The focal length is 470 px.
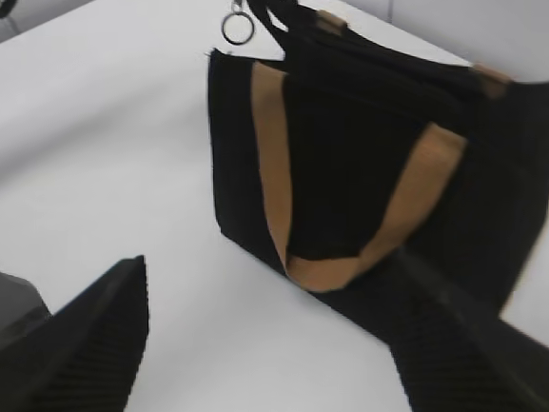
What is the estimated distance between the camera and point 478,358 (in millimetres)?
76

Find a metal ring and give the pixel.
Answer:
(236, 27)

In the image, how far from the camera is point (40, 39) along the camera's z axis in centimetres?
70.7

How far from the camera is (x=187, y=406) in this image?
381mm

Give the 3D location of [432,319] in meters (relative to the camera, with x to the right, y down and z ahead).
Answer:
(0.031, 0.022, 0.094)

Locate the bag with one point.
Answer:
(365, 177)

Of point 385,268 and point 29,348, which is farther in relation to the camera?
point 385,268

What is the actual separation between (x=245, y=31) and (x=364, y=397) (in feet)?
1.645

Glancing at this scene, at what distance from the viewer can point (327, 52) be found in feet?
1.102

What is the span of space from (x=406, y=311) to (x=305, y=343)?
0.308m

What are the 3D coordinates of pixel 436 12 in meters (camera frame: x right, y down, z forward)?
(0.209, -0.250, 0.606)

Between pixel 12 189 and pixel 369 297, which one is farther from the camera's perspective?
pixel 12 189

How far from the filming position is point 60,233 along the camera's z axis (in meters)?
0.490

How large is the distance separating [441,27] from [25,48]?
0.595 metres

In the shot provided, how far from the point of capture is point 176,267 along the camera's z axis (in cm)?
45.3

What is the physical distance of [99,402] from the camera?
91mm

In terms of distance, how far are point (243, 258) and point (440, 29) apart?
0.407m

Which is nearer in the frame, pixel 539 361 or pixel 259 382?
pixel 539 361

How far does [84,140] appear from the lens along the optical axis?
1.860 ft
